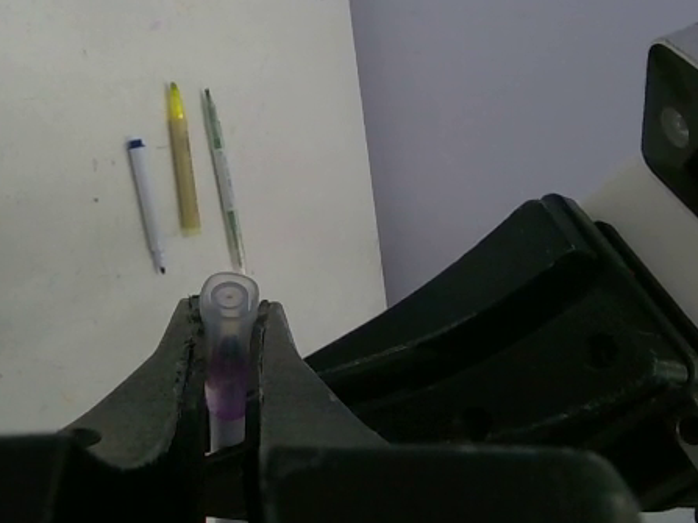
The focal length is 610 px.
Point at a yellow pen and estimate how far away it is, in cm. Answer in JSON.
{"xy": [175, 114], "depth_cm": 41.4}
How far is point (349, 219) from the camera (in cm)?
68.7
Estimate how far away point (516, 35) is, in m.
0.702
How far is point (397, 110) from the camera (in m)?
0.778
